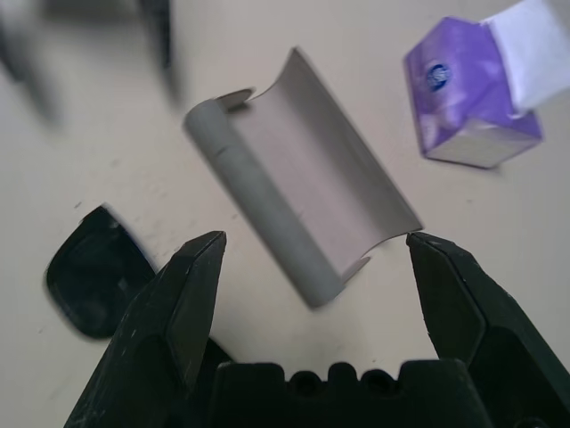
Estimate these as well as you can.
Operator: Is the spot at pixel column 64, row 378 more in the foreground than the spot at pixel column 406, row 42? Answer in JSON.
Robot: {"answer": true}
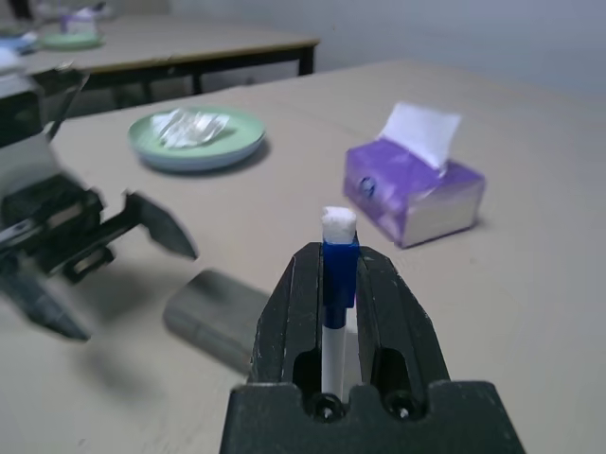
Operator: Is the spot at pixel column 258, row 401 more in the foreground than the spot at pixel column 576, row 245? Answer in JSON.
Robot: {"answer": true}
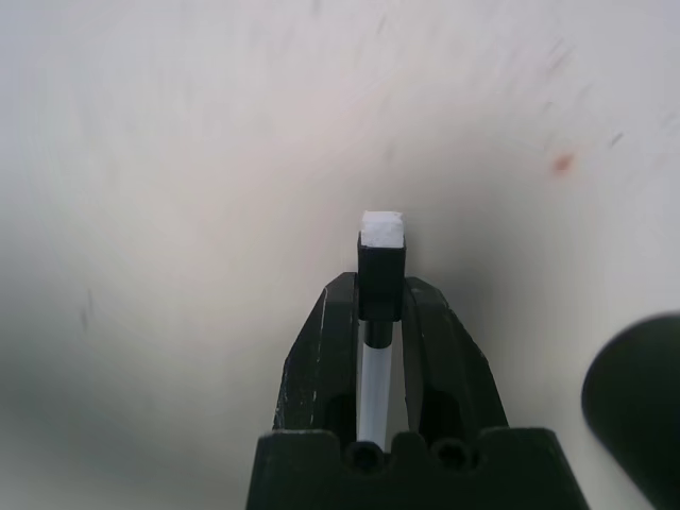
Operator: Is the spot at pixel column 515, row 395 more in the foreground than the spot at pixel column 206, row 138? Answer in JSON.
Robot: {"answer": false}
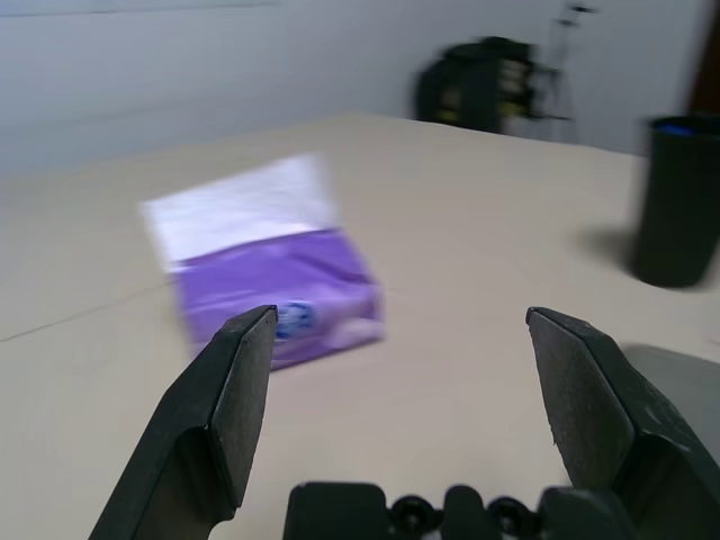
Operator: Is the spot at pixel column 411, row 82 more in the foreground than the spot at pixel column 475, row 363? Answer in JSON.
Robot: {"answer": false}
